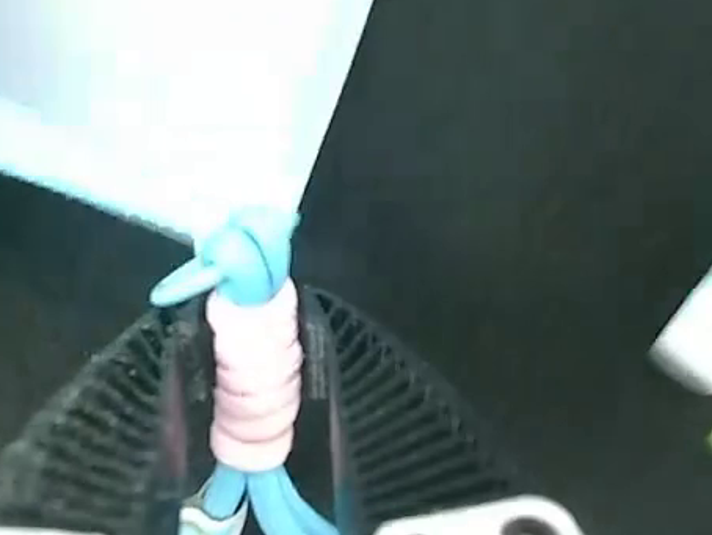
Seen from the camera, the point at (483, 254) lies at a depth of 7.7 inches.
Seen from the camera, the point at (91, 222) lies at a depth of 6.8 inches.
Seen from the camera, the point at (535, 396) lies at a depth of 8.1 inches.
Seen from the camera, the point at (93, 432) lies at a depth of 3.7 inches.
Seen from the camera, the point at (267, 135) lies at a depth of 7.0 inches.
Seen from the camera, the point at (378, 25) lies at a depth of 7.1 inches.
